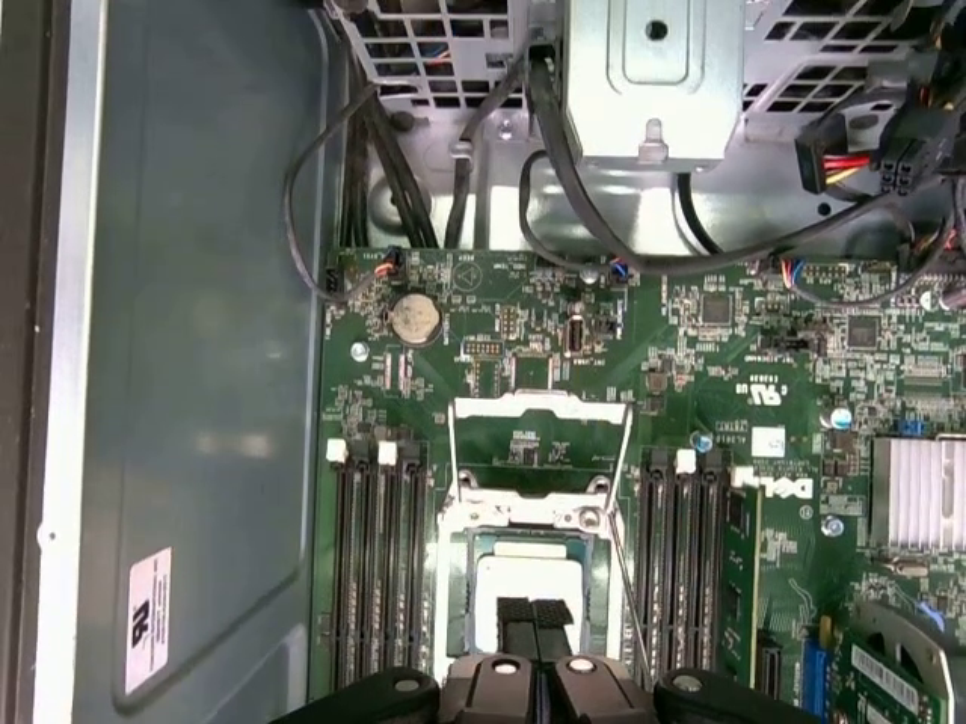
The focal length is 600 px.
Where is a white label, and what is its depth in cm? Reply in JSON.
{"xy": [148, 617], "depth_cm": 14.2}
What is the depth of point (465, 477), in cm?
24.9
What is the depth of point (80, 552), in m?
0.10
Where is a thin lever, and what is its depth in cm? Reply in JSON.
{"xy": [627, 581], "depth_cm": 23.9}
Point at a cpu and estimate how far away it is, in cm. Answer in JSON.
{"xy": [526, 581], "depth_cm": 23.7}
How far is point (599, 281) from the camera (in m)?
0.25
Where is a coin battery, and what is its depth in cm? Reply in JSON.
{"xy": [412, 317], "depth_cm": 24.5}
